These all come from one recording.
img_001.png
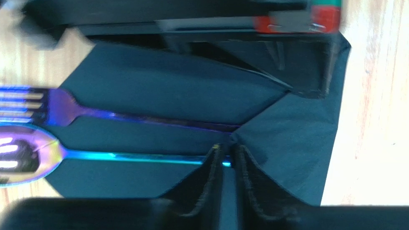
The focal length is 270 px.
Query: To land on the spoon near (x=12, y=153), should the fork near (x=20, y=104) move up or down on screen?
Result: down
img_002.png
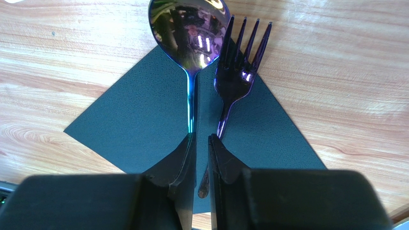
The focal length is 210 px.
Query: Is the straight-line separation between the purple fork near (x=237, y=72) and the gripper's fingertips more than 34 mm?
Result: Yes
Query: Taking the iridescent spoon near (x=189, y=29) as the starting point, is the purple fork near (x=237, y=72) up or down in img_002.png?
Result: down
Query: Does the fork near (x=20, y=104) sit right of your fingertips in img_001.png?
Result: No
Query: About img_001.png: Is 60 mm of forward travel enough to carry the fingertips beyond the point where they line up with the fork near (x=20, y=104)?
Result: Yes
